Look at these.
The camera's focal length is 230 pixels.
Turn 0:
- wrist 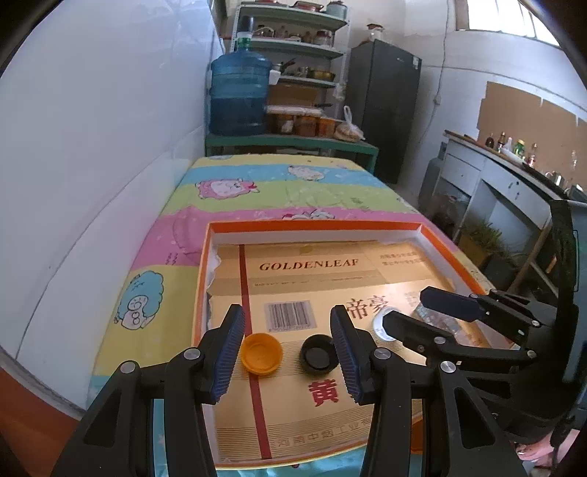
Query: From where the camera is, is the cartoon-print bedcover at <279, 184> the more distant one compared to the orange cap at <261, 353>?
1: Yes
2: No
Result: 1: Yes
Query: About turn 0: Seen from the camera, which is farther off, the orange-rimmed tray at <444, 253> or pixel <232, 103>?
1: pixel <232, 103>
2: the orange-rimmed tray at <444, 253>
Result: 1: pixel <232, 103>
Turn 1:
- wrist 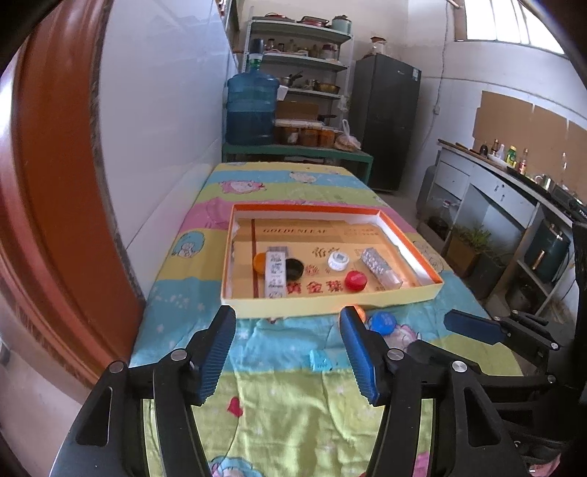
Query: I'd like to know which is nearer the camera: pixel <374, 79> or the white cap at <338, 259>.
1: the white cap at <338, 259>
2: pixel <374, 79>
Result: 1: the white cap at <338, 259>
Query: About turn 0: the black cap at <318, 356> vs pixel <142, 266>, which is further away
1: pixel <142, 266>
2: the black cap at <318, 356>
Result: 1: pixel <142, 266>
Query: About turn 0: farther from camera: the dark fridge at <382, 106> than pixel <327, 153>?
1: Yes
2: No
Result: 2: No
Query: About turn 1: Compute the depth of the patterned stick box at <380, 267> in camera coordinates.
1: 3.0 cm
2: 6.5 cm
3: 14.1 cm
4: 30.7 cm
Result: 4: 30.7 cm
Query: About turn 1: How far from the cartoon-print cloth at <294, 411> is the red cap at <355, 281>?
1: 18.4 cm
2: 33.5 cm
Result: 1: 18.4 cm
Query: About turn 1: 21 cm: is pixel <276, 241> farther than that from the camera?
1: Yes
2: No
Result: 1: Yes
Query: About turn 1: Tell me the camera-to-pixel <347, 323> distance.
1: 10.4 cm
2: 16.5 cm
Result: 1: 10.4 cm
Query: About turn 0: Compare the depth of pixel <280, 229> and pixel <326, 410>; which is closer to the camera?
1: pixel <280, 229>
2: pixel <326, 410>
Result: 2: pixel <326, 410>
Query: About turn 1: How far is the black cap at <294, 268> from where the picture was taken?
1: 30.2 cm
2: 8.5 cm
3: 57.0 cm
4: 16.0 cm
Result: 1: 30.2 cm
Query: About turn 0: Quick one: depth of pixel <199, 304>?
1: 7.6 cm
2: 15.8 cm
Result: 2: 15.8 cm
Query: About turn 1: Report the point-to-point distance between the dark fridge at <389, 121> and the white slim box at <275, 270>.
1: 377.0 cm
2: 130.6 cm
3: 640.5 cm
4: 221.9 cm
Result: 4: 221.9 cm
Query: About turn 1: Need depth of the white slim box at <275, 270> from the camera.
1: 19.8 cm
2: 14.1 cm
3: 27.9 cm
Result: 3: 27.9 cm
